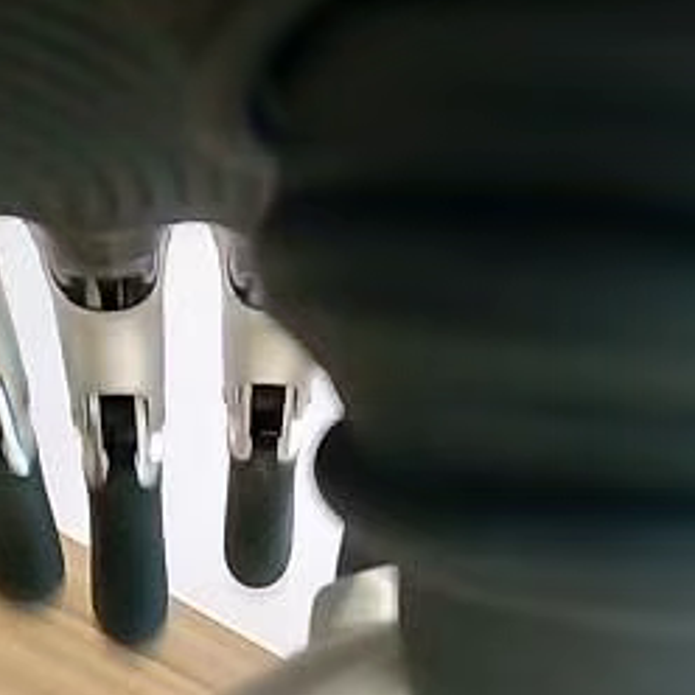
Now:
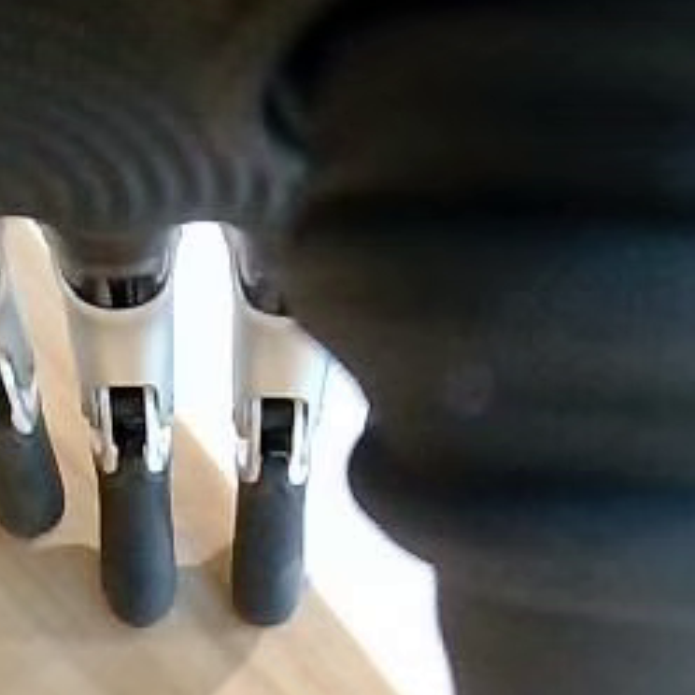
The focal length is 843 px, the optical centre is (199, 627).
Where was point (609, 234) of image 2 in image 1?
on the gripper
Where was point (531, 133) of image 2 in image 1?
on the gripper
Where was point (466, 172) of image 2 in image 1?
on the gripper
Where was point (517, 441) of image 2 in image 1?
on the gripper
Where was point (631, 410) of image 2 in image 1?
on the gripper
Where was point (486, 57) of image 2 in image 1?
on the gripper
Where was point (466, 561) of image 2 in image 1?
on the gripper
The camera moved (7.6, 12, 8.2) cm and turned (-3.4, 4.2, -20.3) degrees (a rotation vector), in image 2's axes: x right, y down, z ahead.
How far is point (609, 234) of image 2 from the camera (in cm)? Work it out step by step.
Same point in image 1: it moves with the camera, so can't triangulate
Estimated depth ~ 4.6 cm
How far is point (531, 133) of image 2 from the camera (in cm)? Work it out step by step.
Same point in image 1: it moves with the camera, so can't triangulate
Estimated depth ~ 4.6 cm
